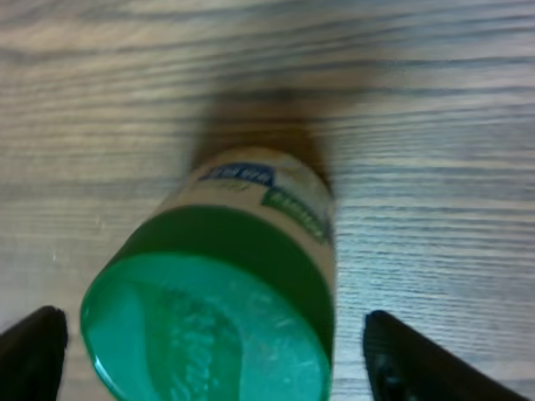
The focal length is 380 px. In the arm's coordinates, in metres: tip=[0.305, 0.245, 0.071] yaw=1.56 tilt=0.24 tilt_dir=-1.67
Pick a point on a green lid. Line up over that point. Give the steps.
Green lid: pixel (199, 332)
Going straight down, the gripper lands at: (222, 327)
Gap right in the picture ≈ -0.001 m
Gap up in the picture ≈ 0.012 m
Picture right, in the arm's axes = (cos(yaw), sin(yaw)) = (cos(1.56), sin(1.56)) = (0.011, 1.000)
Picture up, in the arm's axes = (-sin(yaw), cos(yaw)) = (-1.000, 0.011)
Move = gap right × picture right + gap up × picture up = -0.001 × (0.011, 1.000) + 0.012 × (-1.000, 0.011) = (-0.012, -0.001) m
Goal = tip + move = (0.305, 0.245) + (-0.012, -0.001) = (0.293, 0.244) m
Length of the move = √((-0.012)² + (-0.001)²) = 0.012 m
Lined up already (within 0.02 m)? 0.012 < 0.02, so yes
